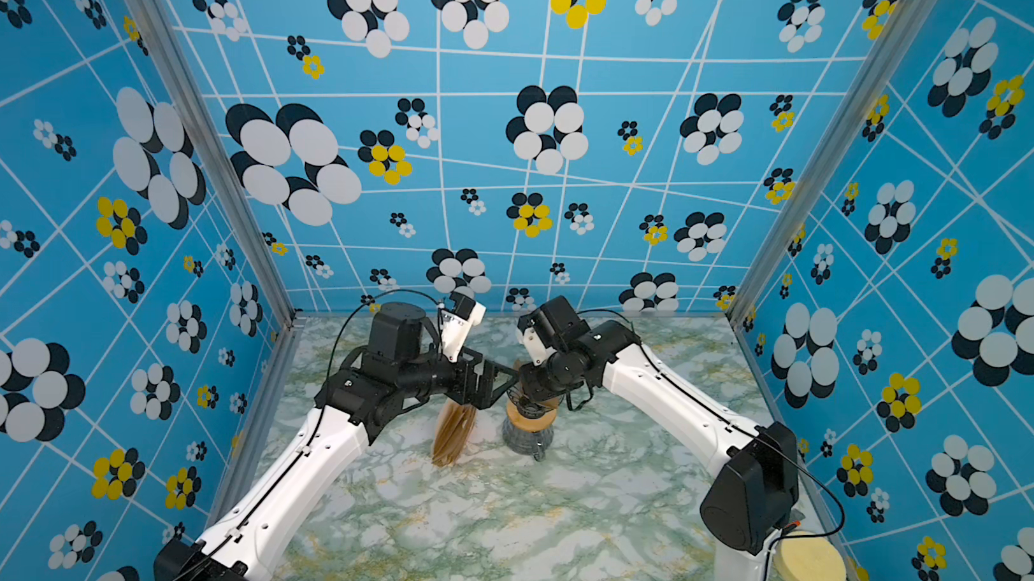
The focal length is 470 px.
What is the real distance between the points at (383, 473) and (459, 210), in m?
0.59
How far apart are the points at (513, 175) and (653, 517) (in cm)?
73.7
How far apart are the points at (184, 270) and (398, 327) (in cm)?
56.2
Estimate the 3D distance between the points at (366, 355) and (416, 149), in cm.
55.0
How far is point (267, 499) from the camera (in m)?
0.45
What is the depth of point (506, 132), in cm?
91.3
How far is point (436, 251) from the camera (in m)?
1.12
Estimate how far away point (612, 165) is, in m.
0.97
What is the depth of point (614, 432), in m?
1.01
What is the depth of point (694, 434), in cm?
52.4
